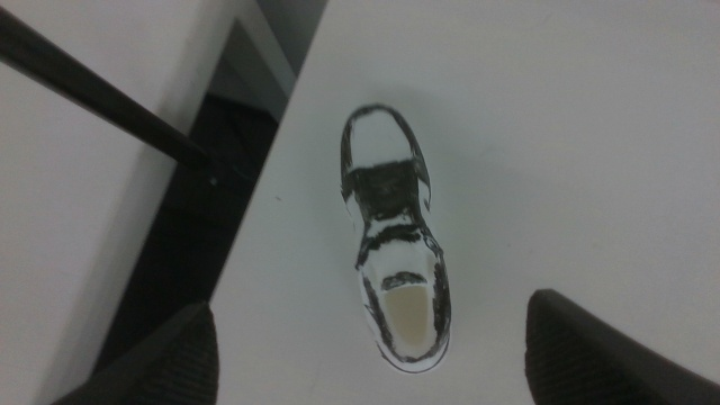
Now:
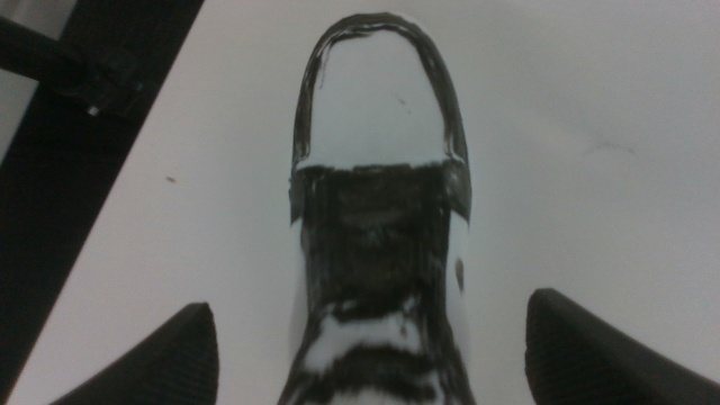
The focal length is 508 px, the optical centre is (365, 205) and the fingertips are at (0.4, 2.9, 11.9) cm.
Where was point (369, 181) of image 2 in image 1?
[381, 170]
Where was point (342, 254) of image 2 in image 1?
[374, 198]
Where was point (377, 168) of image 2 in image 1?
[383, 164]
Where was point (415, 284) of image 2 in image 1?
[406, 203]
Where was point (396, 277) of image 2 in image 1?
[398, 202]
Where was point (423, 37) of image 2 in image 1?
[395, 111]
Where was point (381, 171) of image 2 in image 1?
[385, 165]
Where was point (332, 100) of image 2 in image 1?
[359, 141]
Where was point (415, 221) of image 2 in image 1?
[403, 181]
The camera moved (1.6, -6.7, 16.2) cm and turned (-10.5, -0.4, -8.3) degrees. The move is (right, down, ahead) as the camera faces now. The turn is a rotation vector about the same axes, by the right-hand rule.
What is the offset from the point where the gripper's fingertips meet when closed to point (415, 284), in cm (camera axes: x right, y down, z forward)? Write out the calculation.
Match in image 1: (406, 203)
Lens distortion: small
With the camera's turn undone = (406, 203) rotated by (10.5, 0.4, 8.3) degrees = (417, 115)
Shift in y = 115 - 284 = -169 px
Pixels from centre = 115 - 205 = -90 px
Depth = (focal length * move down - pixels from centre * move ahead) / shift = (508 * (-6.7) - (-90) * 16.2) / (-169) = (-3403.6 - (-1458)) / (-169) = -1945.6 / (-169) = 11.5 cm
Right of the camera = (x - centre x) * depth / focal length = (415 - 365) * 11.5 / 508 = 1.1 cm
Down from the camera = (y - centre y) * depth / focal length = (284 - 205) * 11.5 / 508 = 1.8 cm
From the fingertips = (right, down, depth) - fingertips = (1.1, 1.8, 11.5) - (0.4, 2.9, 11.9) = (0.7, -1.1, -0.4) cm
Is that point where the fingertips would close? maybe
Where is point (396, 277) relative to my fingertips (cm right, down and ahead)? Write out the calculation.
Match in image 1: (398, 202)
Lens distortion: small
With the camera's turn undone = (398, 202) rotated by (10.5, 0.4, 8.3) degrees = (409, 113)
Shift in y = 113 - 277 = -164 px
Pixels from centre = 113 - 205 = -92 px
Depth = (focal length * move down - pixels from centre * move ahead) / shift = (508 * (-6.7) - (-92) * 16.2) / (-164) = (-3403.6 - (-1490.4)) / (-164) = -1913.2 / (-164) = 11.7 cm
Right of the camera = (x - centre x) * depth / focal length = (396 - 365) * 11.7 / 508 = 0.7 cm
Down from the camera = (y - centre y) * depth / focal length = (277 - 205) * 11.7 / 508 = 1.7 cm
From the fingertips = (right, down, depth) - fingertips = (0.7, 1.7, 11.7) - (0.4, 2.9, 11.9) = (0.3, -1.2, -0.2) cm
Is that point where the fingertips would close? maybe
